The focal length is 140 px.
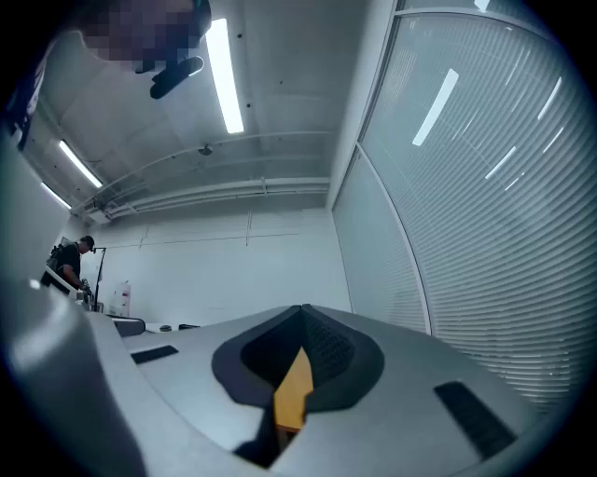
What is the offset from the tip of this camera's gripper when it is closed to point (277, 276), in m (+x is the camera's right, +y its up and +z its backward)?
(-0.344, -0.521, -1.841)

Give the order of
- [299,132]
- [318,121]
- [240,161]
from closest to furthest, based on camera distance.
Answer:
[299,132] < [318,121] < [240,161]

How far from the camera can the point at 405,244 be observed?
0.754 metres

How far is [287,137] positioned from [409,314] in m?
2.907

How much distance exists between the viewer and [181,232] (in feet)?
6.845

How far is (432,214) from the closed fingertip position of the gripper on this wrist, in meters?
0.823

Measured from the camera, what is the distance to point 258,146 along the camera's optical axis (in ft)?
7.764

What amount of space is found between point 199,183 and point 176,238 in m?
1.170

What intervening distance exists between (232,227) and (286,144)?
1801 millimetres

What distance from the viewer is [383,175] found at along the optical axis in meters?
0.914

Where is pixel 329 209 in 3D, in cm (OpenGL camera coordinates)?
(44.0, 43.0, -221.9)

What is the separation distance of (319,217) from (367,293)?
154.1 cm

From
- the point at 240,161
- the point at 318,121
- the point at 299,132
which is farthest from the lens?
the point at 240,161

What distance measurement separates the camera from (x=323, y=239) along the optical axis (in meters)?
2.251

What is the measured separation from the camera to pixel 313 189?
2.199 metres

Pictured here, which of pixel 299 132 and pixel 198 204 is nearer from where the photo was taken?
pixel 299 132

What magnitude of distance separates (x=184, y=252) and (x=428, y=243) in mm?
2955

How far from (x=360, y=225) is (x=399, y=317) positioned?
2.832 ft

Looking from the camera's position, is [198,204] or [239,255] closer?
[239,255]

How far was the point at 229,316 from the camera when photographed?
1.642 meters

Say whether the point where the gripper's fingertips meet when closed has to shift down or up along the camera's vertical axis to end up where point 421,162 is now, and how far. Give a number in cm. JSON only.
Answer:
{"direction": "up", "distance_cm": 45.2}

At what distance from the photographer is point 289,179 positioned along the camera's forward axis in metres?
2.010

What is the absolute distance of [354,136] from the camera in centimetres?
120.5

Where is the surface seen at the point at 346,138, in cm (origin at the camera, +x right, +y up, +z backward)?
(49.8, 110.1, -137.0)

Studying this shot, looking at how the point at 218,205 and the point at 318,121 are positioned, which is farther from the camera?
the point at 218,205

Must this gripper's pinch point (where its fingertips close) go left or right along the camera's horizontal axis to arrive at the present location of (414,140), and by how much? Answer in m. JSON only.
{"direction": "right", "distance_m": 0.642}

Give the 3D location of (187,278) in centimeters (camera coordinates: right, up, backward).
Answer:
(-175.7, -65.0, -177.9)
